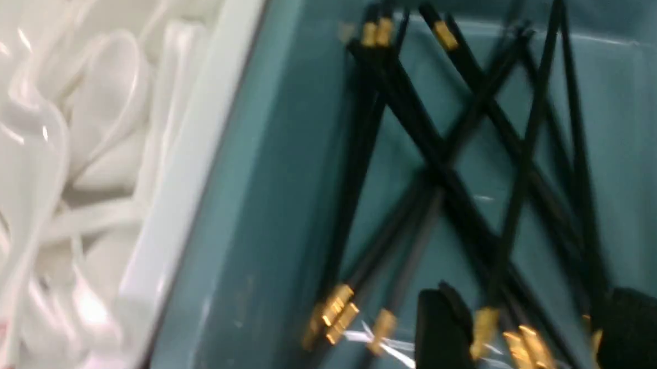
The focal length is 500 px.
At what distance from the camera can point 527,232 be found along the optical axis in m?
0.29

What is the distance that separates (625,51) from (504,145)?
0.12m

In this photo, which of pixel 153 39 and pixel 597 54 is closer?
pixel 153 39

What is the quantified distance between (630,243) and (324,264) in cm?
17.4

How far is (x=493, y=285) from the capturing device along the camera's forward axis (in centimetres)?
27.3

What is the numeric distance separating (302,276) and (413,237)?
0.07m

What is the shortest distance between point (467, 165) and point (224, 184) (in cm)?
17.9

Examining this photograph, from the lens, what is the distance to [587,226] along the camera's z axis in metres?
0.28

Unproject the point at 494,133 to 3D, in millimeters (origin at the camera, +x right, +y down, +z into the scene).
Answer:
(106, -33, 319)

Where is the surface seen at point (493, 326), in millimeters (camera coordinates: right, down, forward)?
(88, 76, 265)

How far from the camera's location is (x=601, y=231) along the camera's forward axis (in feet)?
0.94

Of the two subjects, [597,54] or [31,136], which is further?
[597,54]

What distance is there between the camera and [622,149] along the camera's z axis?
30.9cm

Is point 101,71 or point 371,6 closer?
point 101,71

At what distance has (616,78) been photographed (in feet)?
1.10

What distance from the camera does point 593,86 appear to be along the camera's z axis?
0.33m

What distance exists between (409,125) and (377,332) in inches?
4.93

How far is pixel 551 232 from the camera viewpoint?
0.29 m

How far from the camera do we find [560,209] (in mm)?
289

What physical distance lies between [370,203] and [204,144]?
140mm

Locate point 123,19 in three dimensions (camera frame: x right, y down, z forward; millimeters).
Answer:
(-106, -86, 266)
